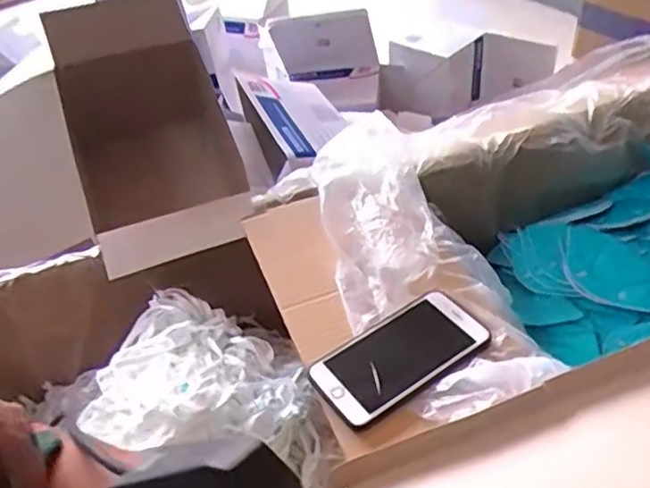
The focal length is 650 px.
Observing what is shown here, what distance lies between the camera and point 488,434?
1.354 ft

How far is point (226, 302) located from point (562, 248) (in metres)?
0.441

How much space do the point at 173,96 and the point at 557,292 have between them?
540 mm

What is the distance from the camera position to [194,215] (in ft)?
2.607

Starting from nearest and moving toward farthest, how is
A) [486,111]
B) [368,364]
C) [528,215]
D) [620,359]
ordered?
[620,359] → [368,364] → [486,111] → [528,215]

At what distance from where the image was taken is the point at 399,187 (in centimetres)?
71.8

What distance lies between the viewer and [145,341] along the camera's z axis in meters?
0.688

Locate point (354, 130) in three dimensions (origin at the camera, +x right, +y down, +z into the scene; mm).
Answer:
(38, -146, 838)

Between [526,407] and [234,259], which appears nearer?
[526,407]

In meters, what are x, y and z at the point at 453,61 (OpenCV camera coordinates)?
(0.341, -0.486, 1.733)

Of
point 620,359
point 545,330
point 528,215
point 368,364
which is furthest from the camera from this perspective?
point 528,215

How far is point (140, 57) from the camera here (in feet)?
2.695

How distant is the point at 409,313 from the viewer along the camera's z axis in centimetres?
62.1

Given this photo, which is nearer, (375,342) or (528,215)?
(375,342)

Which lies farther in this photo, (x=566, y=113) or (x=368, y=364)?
(x=566, y=113)

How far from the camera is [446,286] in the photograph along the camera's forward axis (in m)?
0.654

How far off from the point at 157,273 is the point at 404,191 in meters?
0.302

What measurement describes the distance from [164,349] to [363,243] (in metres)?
0.233

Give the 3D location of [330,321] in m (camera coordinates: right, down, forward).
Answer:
(0.006, 0.079, 0.667)

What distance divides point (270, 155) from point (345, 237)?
53.5 centimetres

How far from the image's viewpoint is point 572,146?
86.0cm

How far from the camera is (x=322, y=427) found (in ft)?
2.270

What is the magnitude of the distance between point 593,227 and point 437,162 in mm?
238
